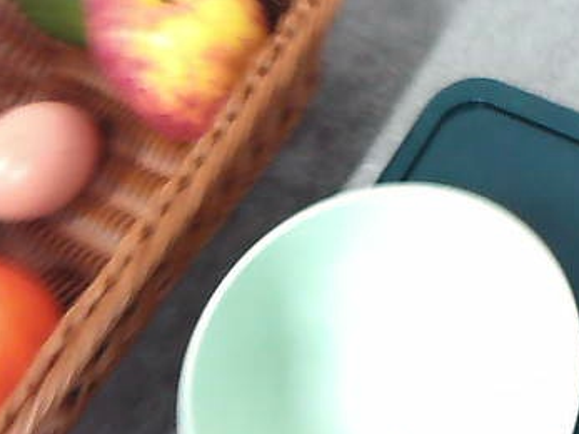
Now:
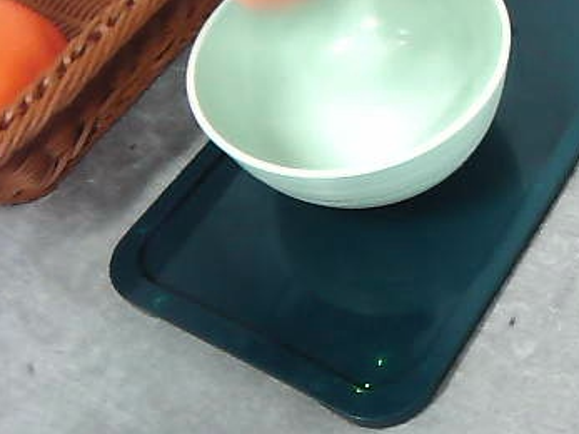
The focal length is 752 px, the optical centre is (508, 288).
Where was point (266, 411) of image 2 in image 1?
out of view
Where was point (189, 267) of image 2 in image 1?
out of view
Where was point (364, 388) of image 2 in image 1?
out of view
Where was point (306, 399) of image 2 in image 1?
out of view
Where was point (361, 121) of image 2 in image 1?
[399, 396]
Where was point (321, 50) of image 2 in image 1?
[348, 311]
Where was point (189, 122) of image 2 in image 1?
hidden
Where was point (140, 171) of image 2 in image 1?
out of view
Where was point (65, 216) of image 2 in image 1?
out of view
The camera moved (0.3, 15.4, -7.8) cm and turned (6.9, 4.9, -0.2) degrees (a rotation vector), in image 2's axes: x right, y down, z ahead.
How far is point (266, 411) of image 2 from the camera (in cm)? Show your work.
Same point in image 1: out of view, so can't triangulate
Estimated depth ~ 30.4 cm
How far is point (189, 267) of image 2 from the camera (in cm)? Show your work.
Same point in image 1: out of view, so can't triangulate
Estimated depth ~ 33.4 cm
